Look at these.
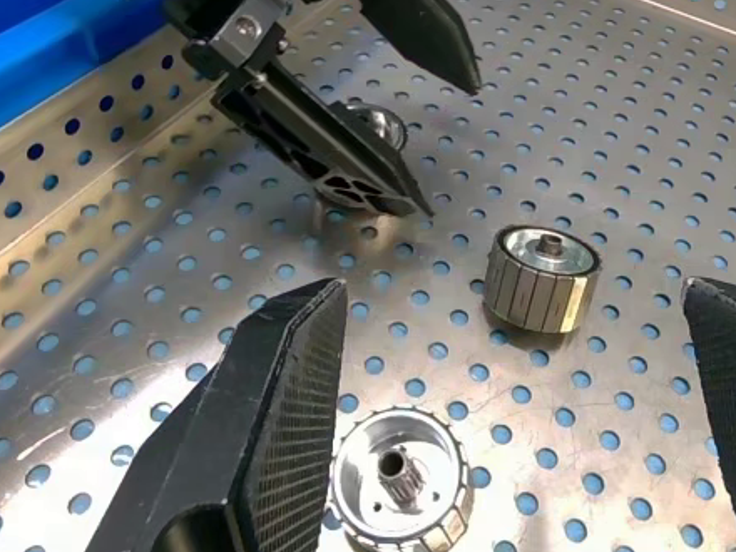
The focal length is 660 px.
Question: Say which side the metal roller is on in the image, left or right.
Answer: Right

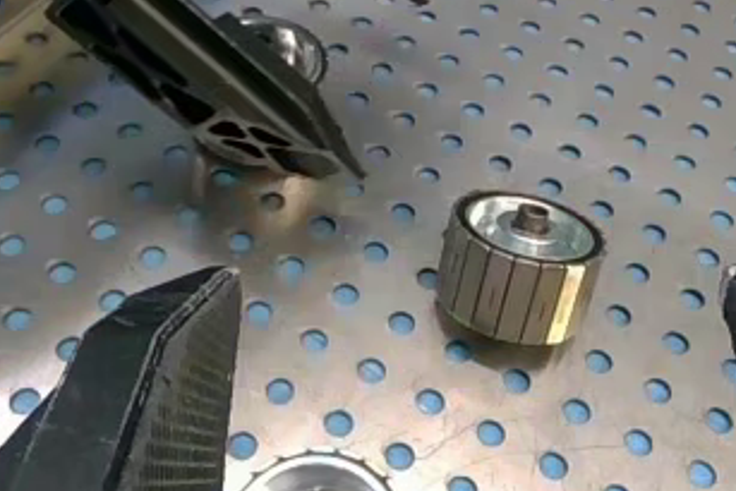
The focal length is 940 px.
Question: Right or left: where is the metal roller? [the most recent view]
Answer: Right

